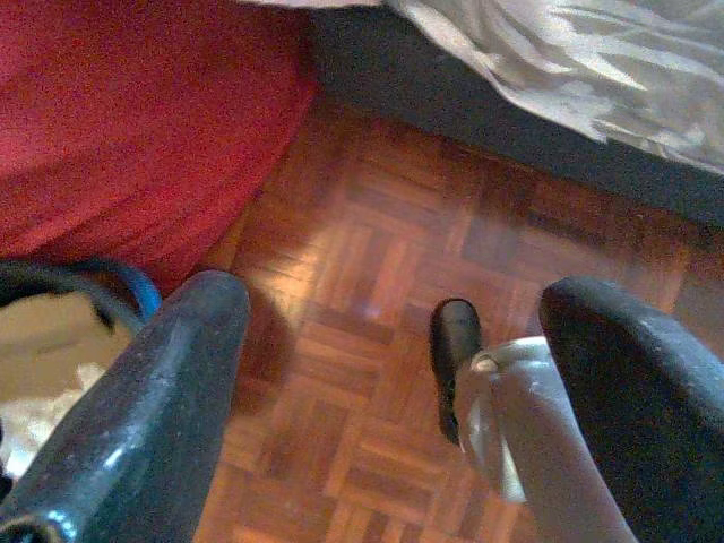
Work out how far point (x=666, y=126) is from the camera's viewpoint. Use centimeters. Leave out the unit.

40.0

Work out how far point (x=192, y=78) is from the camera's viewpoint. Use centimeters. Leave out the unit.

42.4

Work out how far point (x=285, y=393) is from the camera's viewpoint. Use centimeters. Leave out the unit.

64.9

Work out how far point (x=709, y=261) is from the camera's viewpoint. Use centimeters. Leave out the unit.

64.8

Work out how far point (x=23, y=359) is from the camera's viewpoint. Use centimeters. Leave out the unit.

47.1

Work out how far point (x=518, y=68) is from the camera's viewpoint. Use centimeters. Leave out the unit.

38.5

